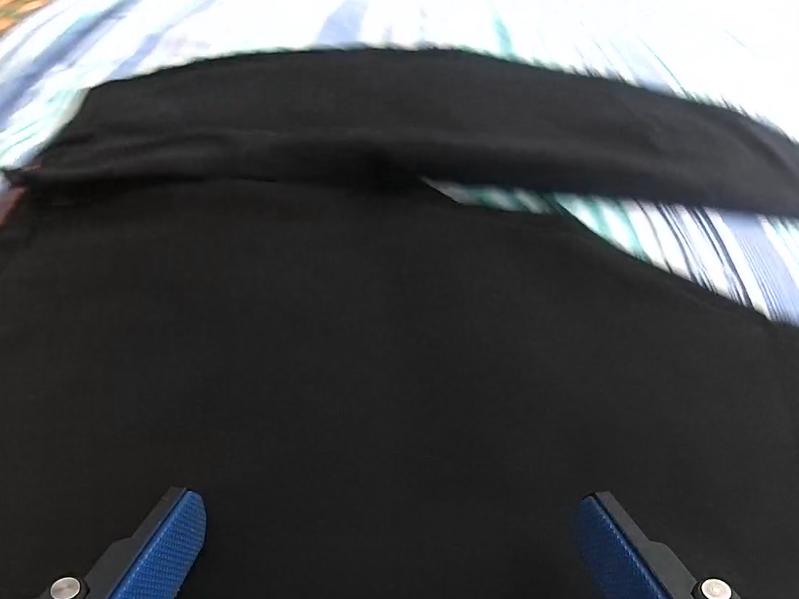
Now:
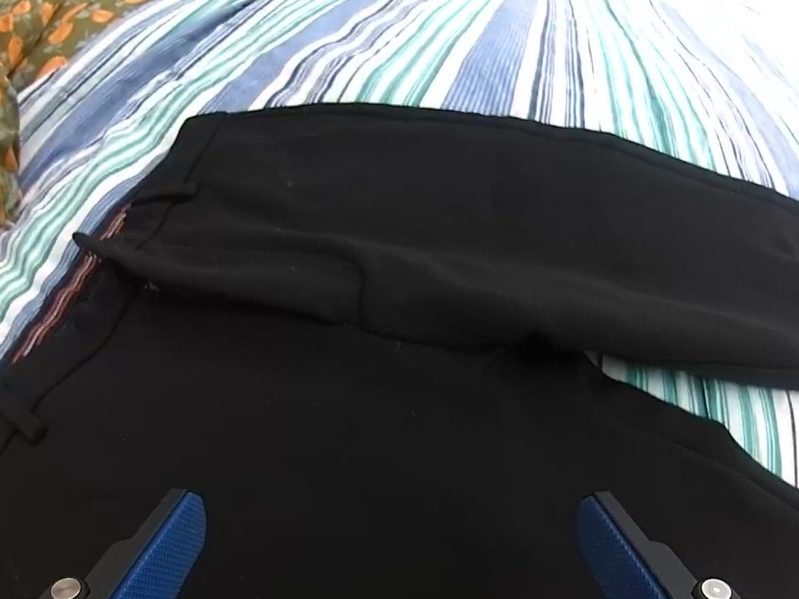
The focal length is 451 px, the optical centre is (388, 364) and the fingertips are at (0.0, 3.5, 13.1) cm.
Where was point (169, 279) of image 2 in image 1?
[77, 182]
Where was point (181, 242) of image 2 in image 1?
[85, 159]
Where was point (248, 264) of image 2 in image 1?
[141, 157]
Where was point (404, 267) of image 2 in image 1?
[267, 136]
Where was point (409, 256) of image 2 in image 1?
[272, 130]
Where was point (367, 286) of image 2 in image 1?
[235, 151]
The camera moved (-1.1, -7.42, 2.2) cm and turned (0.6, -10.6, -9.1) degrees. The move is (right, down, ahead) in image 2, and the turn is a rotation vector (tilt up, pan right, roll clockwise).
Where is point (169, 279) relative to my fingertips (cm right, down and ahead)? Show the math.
In image 1: (77, 182)
Lens distortion: too large to triangulate
Depth by eye ≈ 17.9 cm
Right of the camera ≈ -9.7 cm
Down from the camera ≈ -3.7 cm
From the fingertips = (right, down, depth) − fingertips = (-9.7, -3.7, 17.9) − (0.0, 3.5, 13.1) = (-9.7, -7.2, 4.8) cm
Between the fingers? no
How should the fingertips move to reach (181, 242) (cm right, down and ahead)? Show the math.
In image 1: (85, 159)
Lens distortion: too large to triangulate
Depth by eye ≈ 19.5 cm
Right of the camera ≈ -10.0 cm
Down from the camera ≈ -5.9 cm
From the fingertips = (right, down, depth) − fingertips = (-10.0, -5.9, 19.5) − (0.0, 3.5, 13.1) = (-10.0, -9.4, 6.4) cm
Between the fingers? no
